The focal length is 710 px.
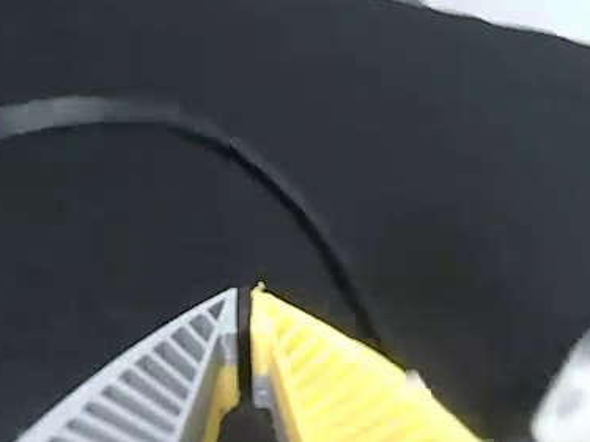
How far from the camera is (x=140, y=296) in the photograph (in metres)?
0.248

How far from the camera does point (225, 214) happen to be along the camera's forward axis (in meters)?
0.287

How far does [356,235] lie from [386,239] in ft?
0.046

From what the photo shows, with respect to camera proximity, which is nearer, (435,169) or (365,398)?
(365,398)

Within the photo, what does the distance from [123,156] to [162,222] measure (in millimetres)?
37

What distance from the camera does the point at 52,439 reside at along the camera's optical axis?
0.297 ft

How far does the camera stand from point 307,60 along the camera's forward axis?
1.267 feet

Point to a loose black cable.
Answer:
(117, 112)

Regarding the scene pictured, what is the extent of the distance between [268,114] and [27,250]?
139mm

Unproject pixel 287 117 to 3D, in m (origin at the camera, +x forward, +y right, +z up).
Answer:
(0.345, -0.004, 0.051)

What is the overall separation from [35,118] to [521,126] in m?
0.271

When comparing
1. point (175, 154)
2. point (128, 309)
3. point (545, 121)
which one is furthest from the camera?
point (545, 121)

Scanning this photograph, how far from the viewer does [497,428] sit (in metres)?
0.263

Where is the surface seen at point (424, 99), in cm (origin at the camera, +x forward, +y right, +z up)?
(39.9, 7.3, 6.8)

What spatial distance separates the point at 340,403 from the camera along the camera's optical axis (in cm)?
10.1

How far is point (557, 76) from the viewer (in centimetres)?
47.9

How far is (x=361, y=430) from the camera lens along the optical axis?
9.5cm

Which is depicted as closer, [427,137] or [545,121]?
[427,137]
